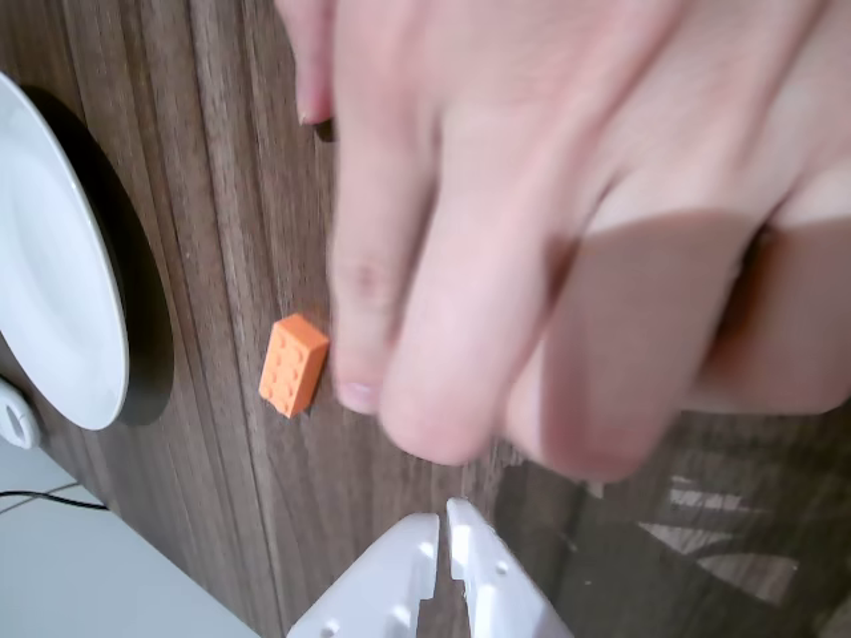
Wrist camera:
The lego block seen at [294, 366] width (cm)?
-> 2.0cm
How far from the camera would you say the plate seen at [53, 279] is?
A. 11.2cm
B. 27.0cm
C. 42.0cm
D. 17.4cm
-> B
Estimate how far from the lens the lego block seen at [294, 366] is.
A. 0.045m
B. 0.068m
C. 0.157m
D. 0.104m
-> C
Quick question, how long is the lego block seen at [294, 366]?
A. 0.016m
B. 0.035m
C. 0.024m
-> B
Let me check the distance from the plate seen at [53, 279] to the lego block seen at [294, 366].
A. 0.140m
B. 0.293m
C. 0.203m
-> C
